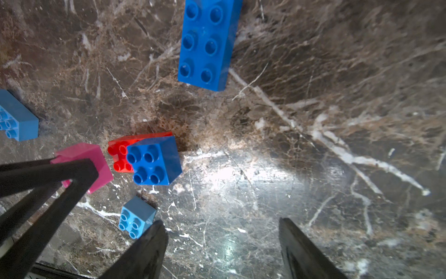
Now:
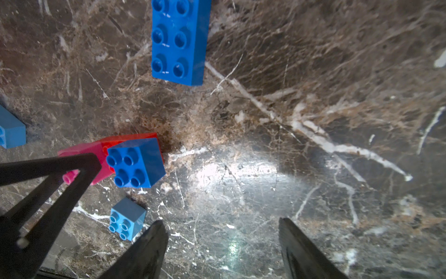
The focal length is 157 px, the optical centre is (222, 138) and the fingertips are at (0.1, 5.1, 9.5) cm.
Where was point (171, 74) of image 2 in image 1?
[199, 79]
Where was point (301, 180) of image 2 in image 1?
[317, 188]
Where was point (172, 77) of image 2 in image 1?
[199, 82]
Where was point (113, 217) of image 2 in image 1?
[124, 215]
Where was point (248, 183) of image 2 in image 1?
[263, 189]
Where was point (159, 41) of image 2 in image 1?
[188, 47]
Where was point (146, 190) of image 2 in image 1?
[158, 189]
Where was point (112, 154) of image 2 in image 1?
[132, 151]
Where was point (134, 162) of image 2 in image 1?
[154, 159]
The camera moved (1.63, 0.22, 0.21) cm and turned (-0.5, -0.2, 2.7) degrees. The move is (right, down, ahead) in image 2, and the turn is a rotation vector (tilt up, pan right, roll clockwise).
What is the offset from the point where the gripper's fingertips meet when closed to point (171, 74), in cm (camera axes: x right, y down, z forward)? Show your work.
In image 1: (199, 79)
Lens distortion: small
With the camera's turn undone = (199, 79) rotated by (0.5, 0.2, -2.7) degrees = (197, 79)
Disparity in x = 197 - 171 = 26 px
Pixels from centre = 197 - 222 = -25 px
Depth = (focal length × move right - pixels from centre × move ahead) / disparity = (157 × 1.63 - (-25) × 0.21) / 26 = (255.91 - (-5.25)) / 26 = 261.16 / 26 = 10.0 cm
Right of the camera ≈ -3.2 cm
Down from the camera ≈ -3.8 cm
Offset = (right, down, depth) - fingertips = (-3.2, -3.8, 10.0) - (0.1, 5.1, 9.5) = (-3.3, -8.9, 0.5) cm
Between the fingers? no
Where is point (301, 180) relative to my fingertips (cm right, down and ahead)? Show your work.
In image 1: (317, 188)
Lens distortion: small
With the camera's turn undone = (317, 188) rotated by (0.5, 0.2, -2.7) degrees = (320, 182)
Disparity in x = 320 - 301 = 19 px
Pixels from centre = 320 - 222 = 98 px
Depth = (focal length × move right - pixels from centre × move ahead) / disparity = (157 × 1.63 - 98 × 0.21) / 19 = (255.91 - 20.58) / 19 = 235.33 / 19 = 12.4 cm
Right of the camera ≈ 6.3 cm
Down from the camera ≈ 3.0 cm
Offset = (right, down, depth) - fingertips = (6.3, 3.0, 12.4) - (0.1, 5.1, 9.5) = (6.2, -2.1, 2.9) cm
Between the fingers? no
